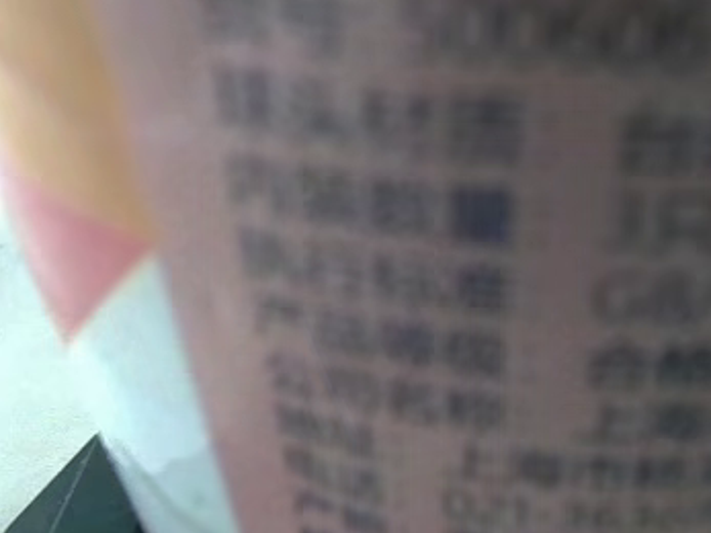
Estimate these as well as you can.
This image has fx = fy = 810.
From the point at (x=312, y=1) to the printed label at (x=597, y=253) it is 2.0 cm.
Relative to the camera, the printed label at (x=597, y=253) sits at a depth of 4.2 cm.
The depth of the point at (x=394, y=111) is 4.1 cm.
